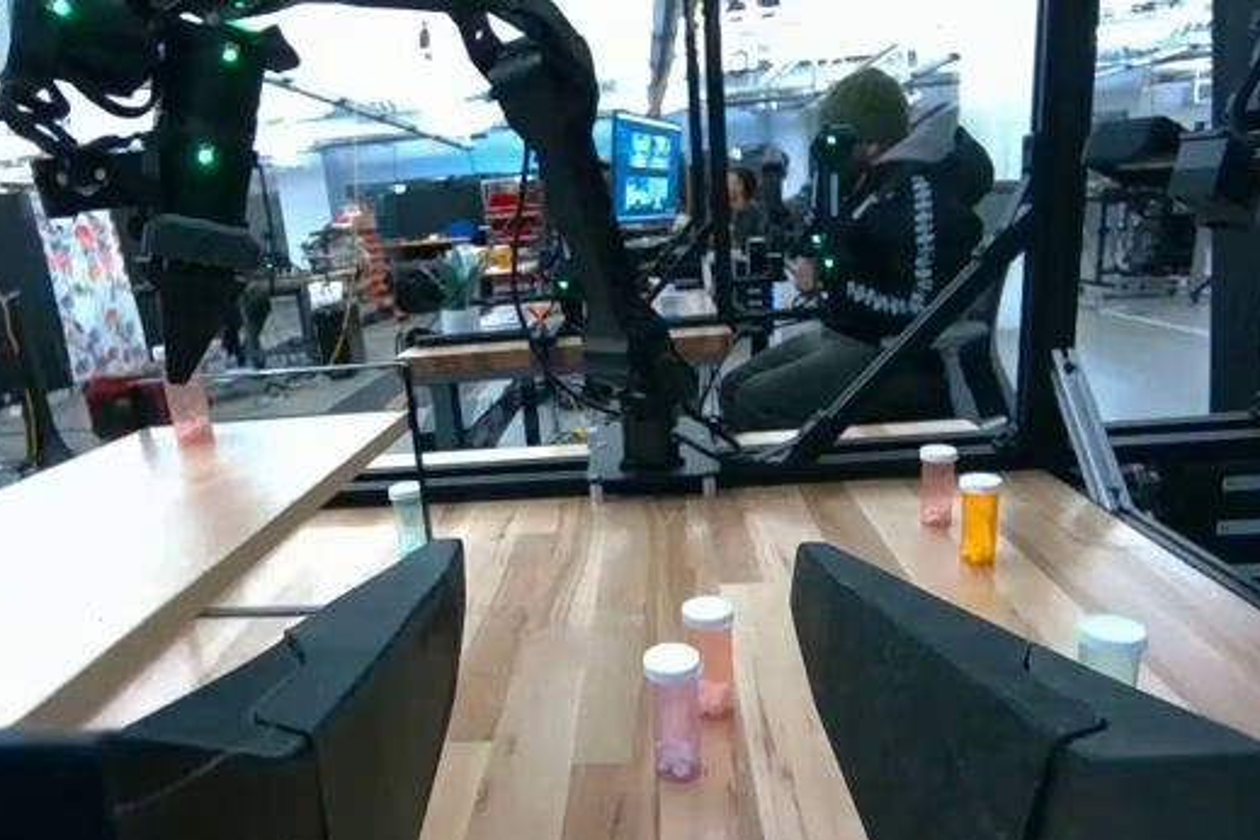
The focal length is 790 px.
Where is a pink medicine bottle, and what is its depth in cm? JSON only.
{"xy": [673, 666], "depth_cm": 35.8}
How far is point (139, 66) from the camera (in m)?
0.41
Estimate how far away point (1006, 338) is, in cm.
88.1
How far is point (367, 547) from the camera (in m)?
0.70
